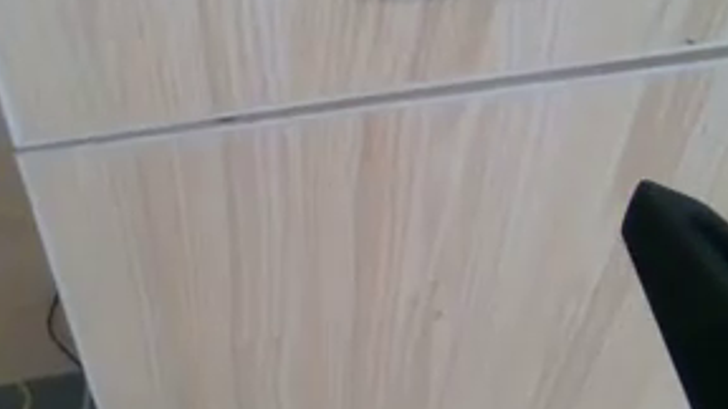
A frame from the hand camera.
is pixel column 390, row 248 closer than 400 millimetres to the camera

No.

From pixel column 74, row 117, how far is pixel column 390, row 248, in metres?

Around 0.201 metres.

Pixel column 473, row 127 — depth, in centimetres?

Around 44.1 centimetres.

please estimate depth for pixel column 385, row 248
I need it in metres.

Around 0.485 metres.

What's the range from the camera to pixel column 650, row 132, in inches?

Around 19.2 inches.

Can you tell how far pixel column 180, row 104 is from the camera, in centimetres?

Around 37.4 centimetres.

